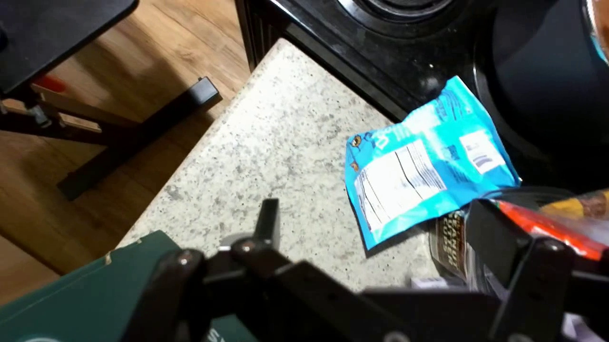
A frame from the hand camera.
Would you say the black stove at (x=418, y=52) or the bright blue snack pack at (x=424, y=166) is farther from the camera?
the black stove

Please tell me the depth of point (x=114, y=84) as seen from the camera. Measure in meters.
About 1.228 meters from the camera.

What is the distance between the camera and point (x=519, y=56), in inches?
Around 14.7 inches.

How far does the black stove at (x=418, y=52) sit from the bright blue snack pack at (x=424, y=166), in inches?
The distance is about 5.9 inches.

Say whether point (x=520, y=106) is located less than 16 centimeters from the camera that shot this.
Nope.

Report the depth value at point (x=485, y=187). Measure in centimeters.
It's 33.8 centimeters away.

